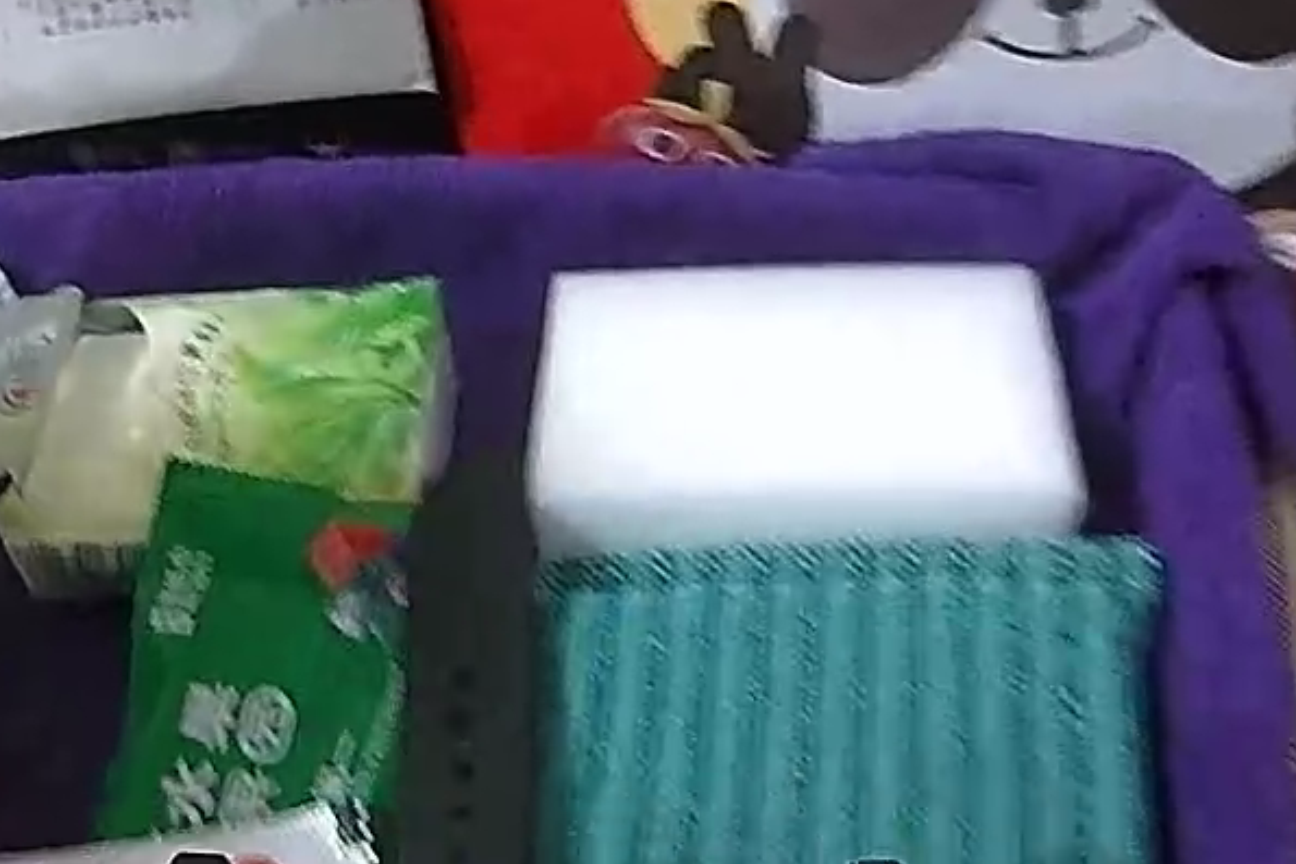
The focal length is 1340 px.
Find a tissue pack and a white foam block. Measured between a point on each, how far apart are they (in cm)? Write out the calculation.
Tissue pack: at (253, 373), depth ≈ 22.4 cm
White foam block: at (804, 403), depth ≈ 19.6 cm
Gap in the image plane ≈ 8.9 cm
Depth gap = 22.4 − 19.6 = 2.8 cm
Straight-line distance = √(gap in the image plane² + depth gap²) = √(8.9² + 2.8²) = 9.3 cm
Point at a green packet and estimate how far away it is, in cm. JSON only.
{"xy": [266, 680], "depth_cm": 19.5}
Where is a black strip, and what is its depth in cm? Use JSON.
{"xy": [469, 806], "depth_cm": 17.4}
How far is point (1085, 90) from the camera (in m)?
0.203
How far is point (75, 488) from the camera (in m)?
0.216
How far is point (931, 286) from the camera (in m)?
0.206
